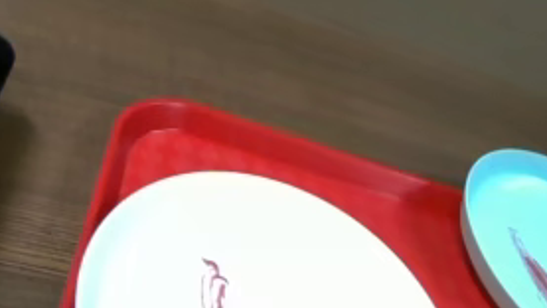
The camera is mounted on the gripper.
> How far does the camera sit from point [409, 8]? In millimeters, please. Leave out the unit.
645
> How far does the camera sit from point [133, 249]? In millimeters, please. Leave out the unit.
308
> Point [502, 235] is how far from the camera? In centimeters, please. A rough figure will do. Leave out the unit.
44
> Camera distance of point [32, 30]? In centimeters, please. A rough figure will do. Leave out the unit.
42
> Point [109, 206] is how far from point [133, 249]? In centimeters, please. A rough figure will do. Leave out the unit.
3
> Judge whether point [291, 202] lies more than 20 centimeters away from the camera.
yes
